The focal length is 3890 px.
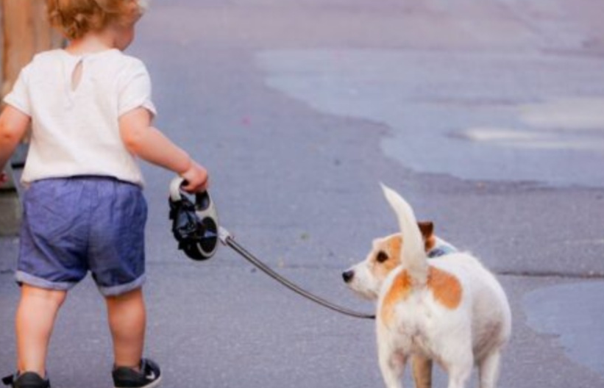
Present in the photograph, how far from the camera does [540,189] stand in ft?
58.8

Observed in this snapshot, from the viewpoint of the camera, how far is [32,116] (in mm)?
10812

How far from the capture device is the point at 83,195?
426 inches

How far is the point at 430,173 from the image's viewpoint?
60.6ft

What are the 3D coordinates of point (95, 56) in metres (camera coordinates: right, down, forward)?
(-0.57, -0.38, 10.79)

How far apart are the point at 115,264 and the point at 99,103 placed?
501mm

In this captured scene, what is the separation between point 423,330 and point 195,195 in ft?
4.04

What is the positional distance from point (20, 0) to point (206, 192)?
7.89 m

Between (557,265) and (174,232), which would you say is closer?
(174,232)

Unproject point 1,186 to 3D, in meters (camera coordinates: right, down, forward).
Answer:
(-1.19, -0.03, 15.40)

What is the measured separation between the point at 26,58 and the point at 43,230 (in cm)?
803

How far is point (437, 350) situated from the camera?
9916mm

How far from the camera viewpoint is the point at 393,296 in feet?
33.1

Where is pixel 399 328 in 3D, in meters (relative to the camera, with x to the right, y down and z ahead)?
(0.25, 0.35, 10.02)

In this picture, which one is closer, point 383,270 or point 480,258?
point 383,270

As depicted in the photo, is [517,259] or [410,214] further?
[517,259]

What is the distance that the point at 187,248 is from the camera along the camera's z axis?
36.1 ft

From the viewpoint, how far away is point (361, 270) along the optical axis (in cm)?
1067

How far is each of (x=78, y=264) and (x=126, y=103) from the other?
0.62 meters

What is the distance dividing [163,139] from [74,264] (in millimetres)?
579

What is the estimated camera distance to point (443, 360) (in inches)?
390

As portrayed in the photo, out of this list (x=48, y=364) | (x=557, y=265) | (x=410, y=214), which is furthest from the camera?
(x=557, y=265)

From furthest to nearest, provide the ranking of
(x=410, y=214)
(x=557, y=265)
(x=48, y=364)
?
(x=557, y=265), (x=48, y=364), (x=410, y=214)
